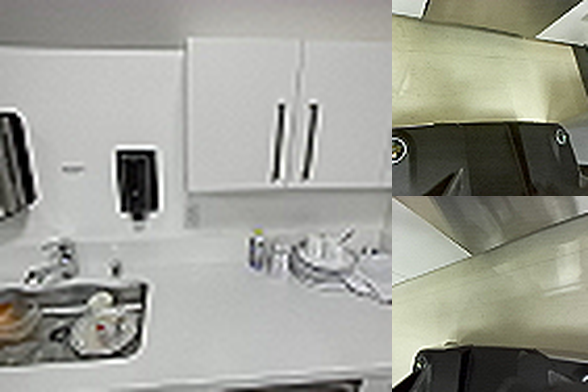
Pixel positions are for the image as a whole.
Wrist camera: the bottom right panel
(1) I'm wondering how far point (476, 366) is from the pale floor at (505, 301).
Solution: 0.358 m.
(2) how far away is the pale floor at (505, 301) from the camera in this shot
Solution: 0.908 m.
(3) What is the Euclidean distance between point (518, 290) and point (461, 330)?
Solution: 0.351 m.
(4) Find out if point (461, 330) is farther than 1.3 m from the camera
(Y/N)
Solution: N.
